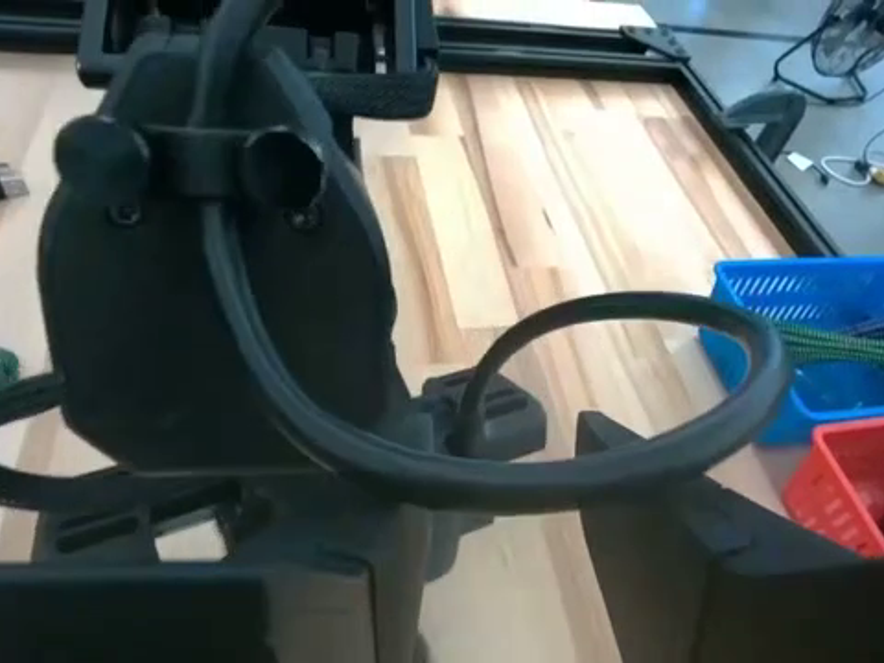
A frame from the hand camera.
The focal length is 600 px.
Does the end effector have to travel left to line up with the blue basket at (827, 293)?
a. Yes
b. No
b.

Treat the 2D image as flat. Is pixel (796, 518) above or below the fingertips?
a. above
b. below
b.

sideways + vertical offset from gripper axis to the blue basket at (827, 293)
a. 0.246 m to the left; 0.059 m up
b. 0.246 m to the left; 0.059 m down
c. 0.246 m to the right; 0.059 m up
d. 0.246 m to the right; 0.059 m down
d.

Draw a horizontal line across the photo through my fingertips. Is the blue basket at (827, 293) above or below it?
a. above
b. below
a.

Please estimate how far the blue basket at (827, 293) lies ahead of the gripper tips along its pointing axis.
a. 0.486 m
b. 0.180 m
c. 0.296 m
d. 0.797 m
c.

